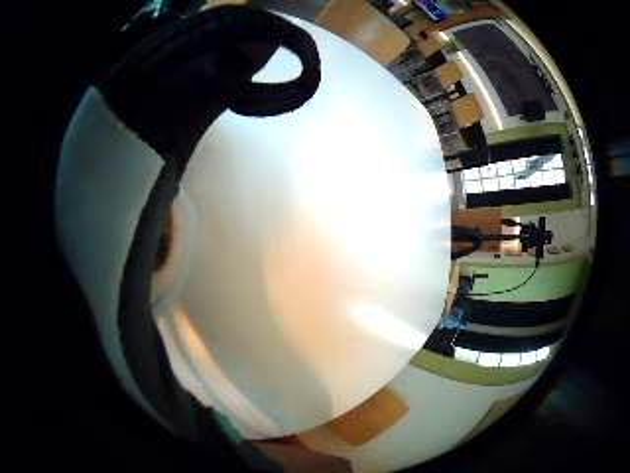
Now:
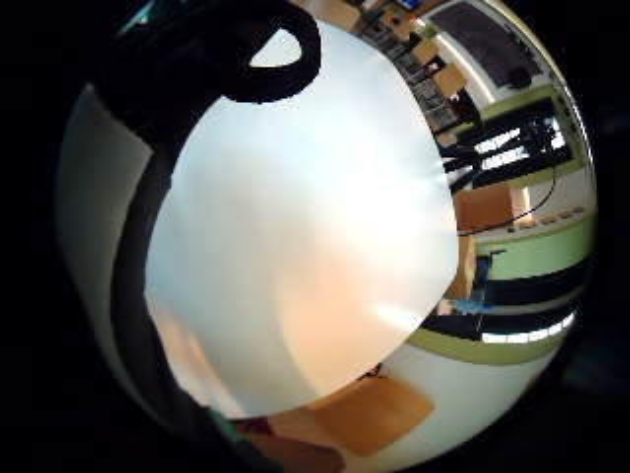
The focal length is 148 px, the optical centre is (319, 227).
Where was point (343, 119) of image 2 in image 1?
[406, 278]
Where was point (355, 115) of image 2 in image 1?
[413, 265]
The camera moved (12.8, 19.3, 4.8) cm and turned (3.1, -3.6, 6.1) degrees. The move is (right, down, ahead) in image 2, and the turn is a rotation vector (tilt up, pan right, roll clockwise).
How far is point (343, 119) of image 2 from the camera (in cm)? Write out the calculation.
Match in image 1: (406, 278)
Lens distortion: too large to triangulate
Estimated depth ≈ 14.0 cm
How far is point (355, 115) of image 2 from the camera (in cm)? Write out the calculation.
Match in image 1: (413, 265)
Lens distortion: too large to triangulate
Estimated depth ≈ 15.1 cm
